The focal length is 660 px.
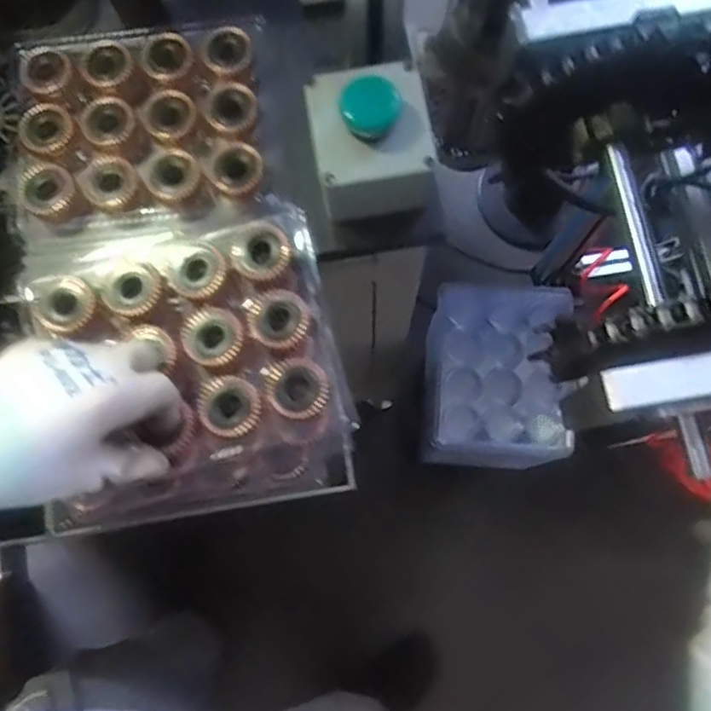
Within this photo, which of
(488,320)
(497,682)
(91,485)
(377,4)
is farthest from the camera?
(497,682)

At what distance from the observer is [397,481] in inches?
55.48

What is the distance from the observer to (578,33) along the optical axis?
1.564 feet

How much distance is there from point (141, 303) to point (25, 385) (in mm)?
112

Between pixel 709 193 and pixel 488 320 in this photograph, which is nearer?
pixel 709 193

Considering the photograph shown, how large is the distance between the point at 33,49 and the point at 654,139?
52.6 centimetres

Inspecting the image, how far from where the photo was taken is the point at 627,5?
0.479 metres

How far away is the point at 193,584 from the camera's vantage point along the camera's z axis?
4.680 ft

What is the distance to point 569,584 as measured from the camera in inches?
50.35

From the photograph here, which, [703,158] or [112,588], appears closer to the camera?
[703,158]

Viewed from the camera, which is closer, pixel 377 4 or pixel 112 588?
pixel 377 4

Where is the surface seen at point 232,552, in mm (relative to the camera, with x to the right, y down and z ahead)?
(-268, 428, 1431)

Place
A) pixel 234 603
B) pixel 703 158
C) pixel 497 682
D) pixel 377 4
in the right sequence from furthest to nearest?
pixel 234 603 → pixel 497 682 → pixel 703 158 → pixel 377 4

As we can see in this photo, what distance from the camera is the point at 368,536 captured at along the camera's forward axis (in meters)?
1.431

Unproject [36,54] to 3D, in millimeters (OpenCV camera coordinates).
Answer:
(-238, -224, 491)

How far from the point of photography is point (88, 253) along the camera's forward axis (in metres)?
0.472

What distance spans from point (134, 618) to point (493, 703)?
2.370ft

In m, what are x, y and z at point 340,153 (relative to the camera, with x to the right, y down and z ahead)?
(-0.010, -0.132, 0.430)

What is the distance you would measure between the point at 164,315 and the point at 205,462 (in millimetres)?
101

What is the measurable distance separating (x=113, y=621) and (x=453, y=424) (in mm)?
850

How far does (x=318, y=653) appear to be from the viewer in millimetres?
1402

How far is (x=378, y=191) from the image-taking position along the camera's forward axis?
46.9cm

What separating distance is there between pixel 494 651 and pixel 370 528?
0.346m
